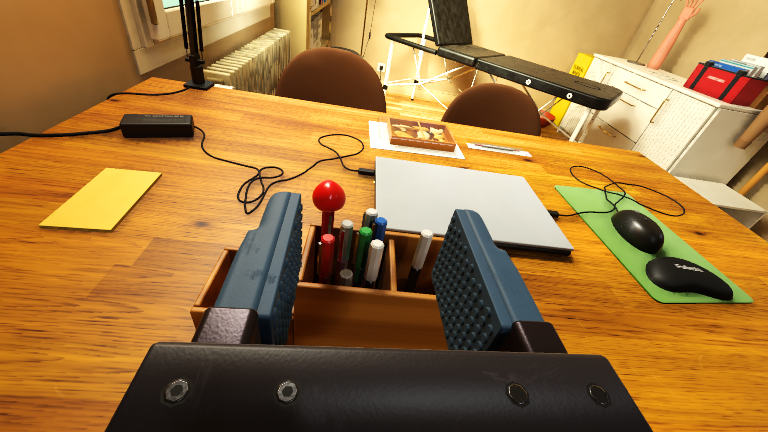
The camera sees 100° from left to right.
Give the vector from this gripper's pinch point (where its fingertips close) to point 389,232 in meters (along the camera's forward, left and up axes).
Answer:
(0.185, -0.010, -0.007)

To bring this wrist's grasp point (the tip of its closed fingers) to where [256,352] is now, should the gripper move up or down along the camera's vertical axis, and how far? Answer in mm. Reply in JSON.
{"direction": "down", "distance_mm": 17}

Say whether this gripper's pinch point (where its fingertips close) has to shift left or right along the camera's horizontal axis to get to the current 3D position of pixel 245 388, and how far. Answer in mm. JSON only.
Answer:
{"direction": "left", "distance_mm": 20}

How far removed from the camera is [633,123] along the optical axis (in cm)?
247.2

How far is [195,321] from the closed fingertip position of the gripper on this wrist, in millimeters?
226

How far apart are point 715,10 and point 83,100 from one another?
3959 millimetres

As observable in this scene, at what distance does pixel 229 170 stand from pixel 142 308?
0.900 ft

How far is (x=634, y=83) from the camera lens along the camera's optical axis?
2.508 m

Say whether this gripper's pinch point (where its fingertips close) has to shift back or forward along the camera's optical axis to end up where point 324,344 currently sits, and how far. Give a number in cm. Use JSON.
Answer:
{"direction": "forward", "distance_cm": 16.6}

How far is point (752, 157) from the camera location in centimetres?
216.7

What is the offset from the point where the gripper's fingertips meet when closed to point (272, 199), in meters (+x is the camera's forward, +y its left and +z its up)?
(-0.022, 0.034, 0.015)

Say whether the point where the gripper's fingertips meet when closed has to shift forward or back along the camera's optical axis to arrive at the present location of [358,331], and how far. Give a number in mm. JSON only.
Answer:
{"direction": "forward", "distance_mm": 154}

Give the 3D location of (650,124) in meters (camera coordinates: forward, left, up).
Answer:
(2.323, -1.923, 0.660)

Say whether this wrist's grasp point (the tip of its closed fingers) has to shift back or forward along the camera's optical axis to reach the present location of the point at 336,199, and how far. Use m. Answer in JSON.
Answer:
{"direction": "forward", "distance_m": 0.125}

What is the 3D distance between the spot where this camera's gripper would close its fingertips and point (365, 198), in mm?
412

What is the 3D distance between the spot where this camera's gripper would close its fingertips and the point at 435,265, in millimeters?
30

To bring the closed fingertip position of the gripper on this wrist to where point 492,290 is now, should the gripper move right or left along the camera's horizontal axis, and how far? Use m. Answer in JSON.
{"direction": "right", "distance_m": 0.035}

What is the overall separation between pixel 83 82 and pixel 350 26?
2968mm

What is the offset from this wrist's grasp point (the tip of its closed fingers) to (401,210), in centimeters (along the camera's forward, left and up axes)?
(36.5, -3.1, 1.7)

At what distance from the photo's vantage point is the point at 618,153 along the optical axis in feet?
3.044
